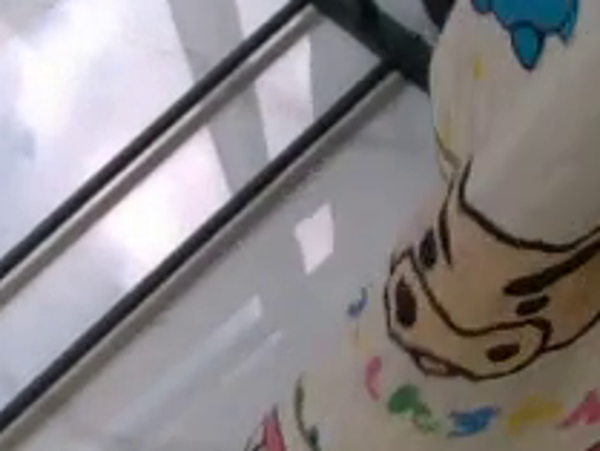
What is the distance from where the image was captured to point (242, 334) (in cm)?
72.9

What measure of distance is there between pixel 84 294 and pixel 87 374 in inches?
2.53

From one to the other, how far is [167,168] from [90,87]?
9.8cm

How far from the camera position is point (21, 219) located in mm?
738

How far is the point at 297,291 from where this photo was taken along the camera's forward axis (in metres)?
0.741

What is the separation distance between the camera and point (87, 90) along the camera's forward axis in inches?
30.86

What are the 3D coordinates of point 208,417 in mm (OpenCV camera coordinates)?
(-72, 149, 723)

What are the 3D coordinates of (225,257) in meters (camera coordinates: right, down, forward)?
(-0.061, 0.025, 0.753)

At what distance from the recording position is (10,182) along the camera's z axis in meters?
0.751

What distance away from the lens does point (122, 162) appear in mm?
759

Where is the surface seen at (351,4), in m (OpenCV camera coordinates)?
(0.041, -0.185, 0.814)

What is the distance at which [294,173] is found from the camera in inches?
30.67

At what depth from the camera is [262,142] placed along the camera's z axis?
78.1 cm

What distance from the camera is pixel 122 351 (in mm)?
737
